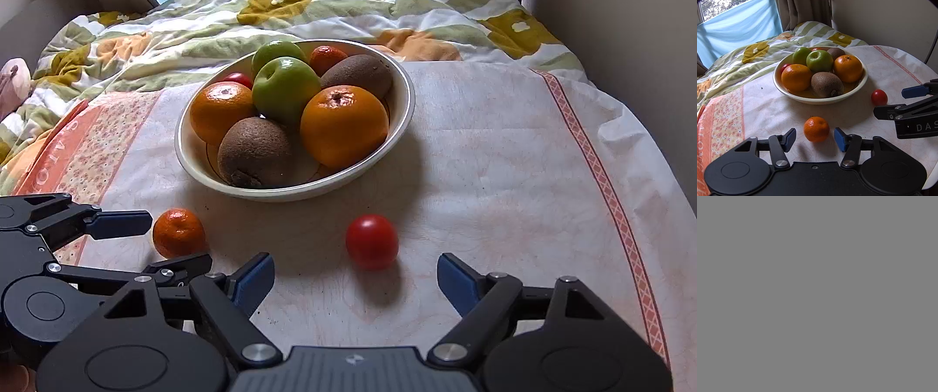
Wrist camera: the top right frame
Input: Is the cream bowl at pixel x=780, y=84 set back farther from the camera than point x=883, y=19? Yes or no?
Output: no
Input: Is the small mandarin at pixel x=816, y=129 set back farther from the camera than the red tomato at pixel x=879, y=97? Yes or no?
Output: no
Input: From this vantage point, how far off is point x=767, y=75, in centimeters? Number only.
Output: 29.3
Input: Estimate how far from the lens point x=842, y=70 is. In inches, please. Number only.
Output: 8.0
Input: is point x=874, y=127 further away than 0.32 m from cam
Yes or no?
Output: no
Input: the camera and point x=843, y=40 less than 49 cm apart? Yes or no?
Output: no
